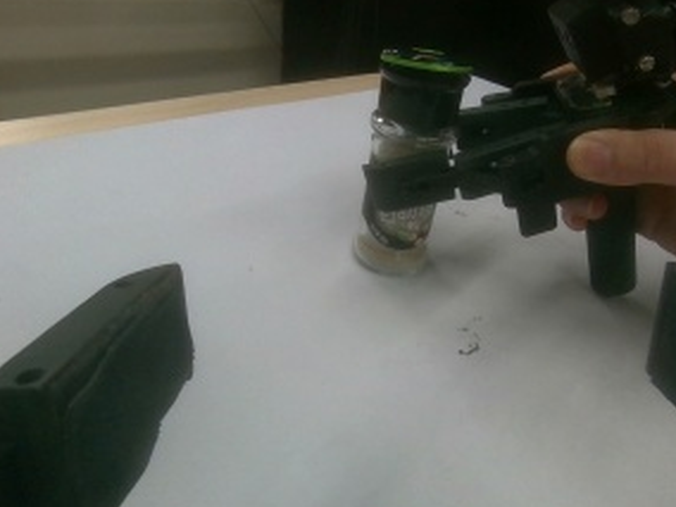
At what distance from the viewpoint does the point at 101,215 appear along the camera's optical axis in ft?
0.962

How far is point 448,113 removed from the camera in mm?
226

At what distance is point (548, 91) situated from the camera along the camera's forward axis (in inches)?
9.65

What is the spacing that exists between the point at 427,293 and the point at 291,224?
0.092m

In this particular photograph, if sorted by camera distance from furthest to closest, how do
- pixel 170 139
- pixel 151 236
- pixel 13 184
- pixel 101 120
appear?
pixel 101 120 > pixel 170 139 > pixel 13 184 > pixel 151 236

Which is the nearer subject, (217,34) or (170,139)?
(170,139)

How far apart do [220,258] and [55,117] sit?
0.286 m

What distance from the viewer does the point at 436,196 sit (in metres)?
0.227

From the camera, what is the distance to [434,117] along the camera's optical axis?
0.225 meters

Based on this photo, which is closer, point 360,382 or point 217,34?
point 360,382

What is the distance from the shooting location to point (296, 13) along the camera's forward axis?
5.358 feet

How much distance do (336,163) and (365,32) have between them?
3.593 ft

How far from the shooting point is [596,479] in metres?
0.180

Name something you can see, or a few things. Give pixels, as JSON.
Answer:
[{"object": "small glass spice jar", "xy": [405, 220]}]

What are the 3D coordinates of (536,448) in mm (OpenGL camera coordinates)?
(75, -73, -189)

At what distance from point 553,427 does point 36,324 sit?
213 millimetres

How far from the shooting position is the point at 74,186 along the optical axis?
317 millimetres

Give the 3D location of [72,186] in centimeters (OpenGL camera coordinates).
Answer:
(-15.7, 4.0, -31.6)
